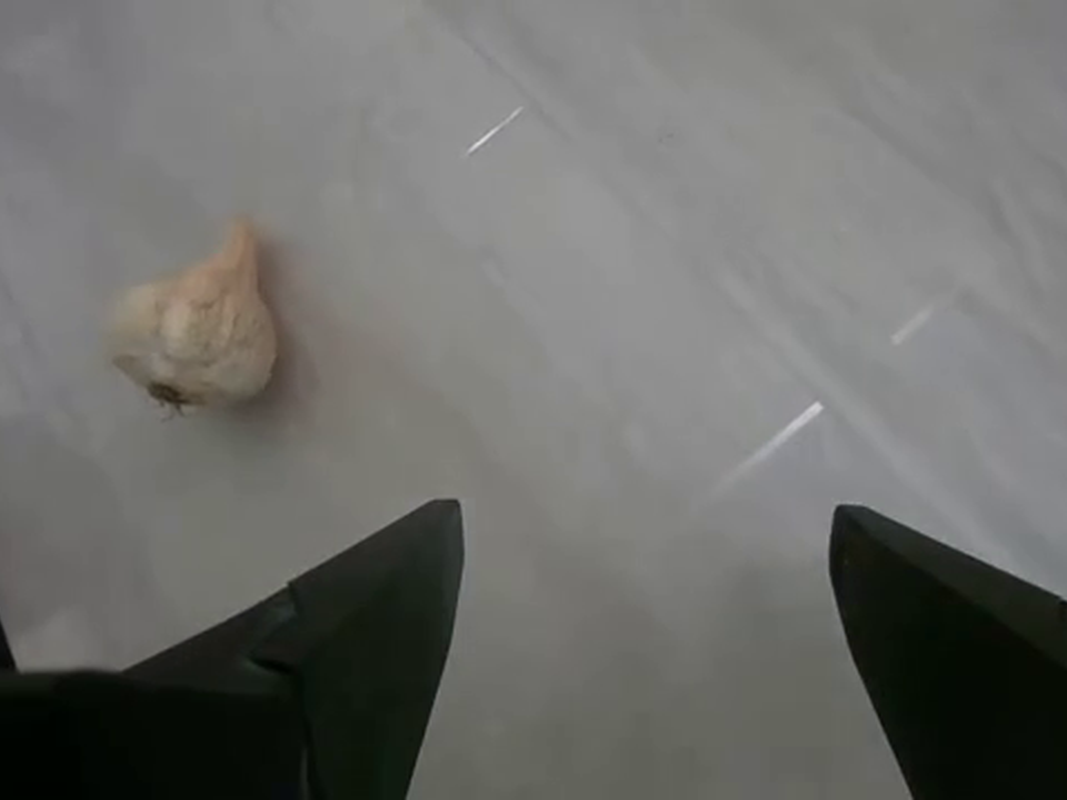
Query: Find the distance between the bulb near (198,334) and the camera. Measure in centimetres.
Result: approximately 18 cm
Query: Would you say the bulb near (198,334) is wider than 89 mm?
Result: no
